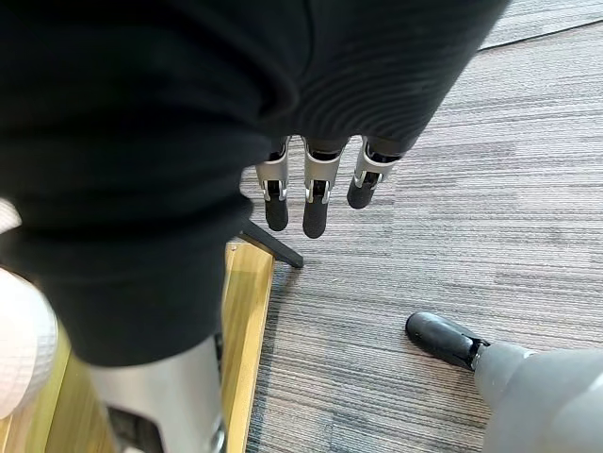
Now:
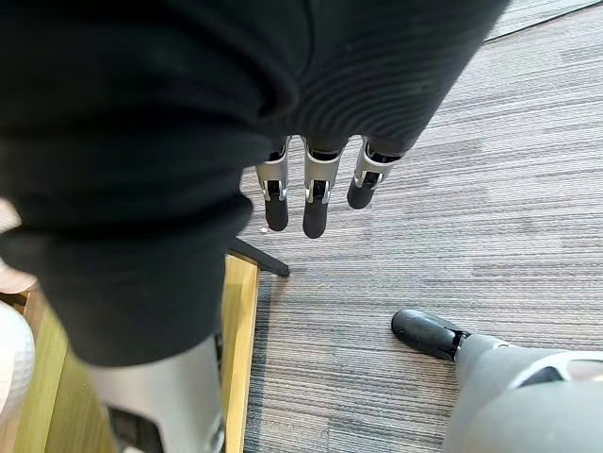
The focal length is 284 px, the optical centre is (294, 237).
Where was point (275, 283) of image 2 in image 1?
[288, 274]
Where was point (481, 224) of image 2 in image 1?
[508, 230]
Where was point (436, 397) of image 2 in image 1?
[446, 403]
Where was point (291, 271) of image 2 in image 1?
[305, 263]
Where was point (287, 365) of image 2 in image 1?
[295, 357]
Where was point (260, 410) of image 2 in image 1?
[265, 398]
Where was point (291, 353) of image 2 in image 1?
[300, 345]
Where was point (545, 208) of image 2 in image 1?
[576, 219]
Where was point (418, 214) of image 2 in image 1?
[443, 215]
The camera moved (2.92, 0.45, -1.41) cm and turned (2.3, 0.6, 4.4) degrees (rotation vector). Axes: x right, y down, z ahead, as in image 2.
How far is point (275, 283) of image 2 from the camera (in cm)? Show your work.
In image 1: (288, 274)
Lens distortion: small
With the camera's turn undone = (288, 274) rotated by (-2.3, -0.6, -4.4) degrees = (288, 286)
Shift in x = 288 - 275 = 13 px
Pixels from centre = 288 - 294 = -6 px
Depth = (focal length * move right - pixels from centre * move ahead) / shift = (284 * 2.92 - (-6) * (-1.41)) / 13 = (829.28 - 8.46) / 13 = 820.82 / 13 = 63.1 cm
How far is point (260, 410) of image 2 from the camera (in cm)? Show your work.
In image 1: (265, 398)
Lens distortion: small
With the camera's turn undone = (265, 398) rotated by (-2.3, -0.6, -4.4) degrees = (274, 416)
Shift in x = 274 - 260 = 14 px
Pixels from centre = 274 - 294 = -20 px
Depth = (focal length * move right - pixels from centre * move ahead) / shift = (284 * 2.92 - (-20) * (-1.41)) / 14 = (829.28 - 28.2) / 14 = 801.08 / 14 = 57.2 cm
